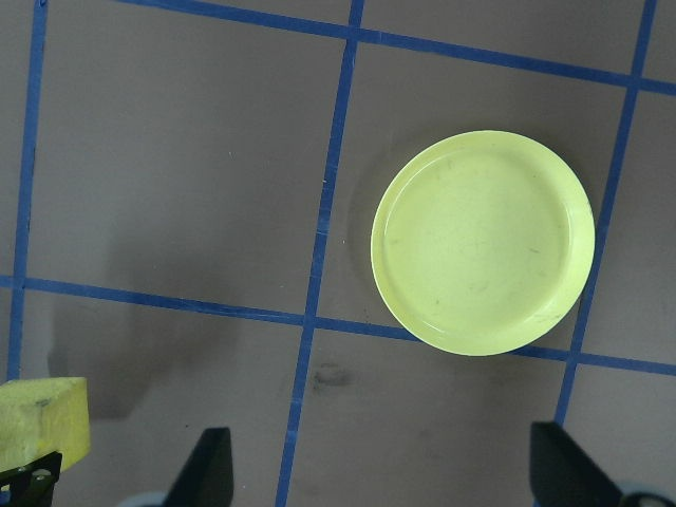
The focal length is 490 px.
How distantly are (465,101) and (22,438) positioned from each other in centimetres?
39.0

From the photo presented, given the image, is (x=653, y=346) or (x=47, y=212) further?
(x=653, y=346)

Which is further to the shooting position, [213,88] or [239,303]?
[239,303]

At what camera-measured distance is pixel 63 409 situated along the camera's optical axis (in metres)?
0.333

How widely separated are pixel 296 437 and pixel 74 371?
0.649 ft

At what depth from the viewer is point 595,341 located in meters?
0.428

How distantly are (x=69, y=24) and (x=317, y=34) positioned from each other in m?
0.190

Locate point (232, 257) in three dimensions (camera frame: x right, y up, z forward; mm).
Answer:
(-91, -3, 405)

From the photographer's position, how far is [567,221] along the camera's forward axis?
15.85 inches

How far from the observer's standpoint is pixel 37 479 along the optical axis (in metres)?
0.294

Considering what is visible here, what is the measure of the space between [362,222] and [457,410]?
188 millimetres

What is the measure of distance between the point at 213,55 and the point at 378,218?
181 millimetres

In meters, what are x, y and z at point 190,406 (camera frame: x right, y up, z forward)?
(-0.131, -0.133, 0.423)

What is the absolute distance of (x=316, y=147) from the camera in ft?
1.292

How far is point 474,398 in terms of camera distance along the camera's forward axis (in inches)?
16.98

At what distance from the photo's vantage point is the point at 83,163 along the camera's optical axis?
1.275 ft

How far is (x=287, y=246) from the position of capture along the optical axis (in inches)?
15.94

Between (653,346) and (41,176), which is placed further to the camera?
(653,346)

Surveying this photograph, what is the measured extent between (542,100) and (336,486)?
1.232 ft

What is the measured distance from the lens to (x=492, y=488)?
44.5 centimetres

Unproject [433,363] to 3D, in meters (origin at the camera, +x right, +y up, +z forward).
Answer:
(0.079, -0.097, 0.425)
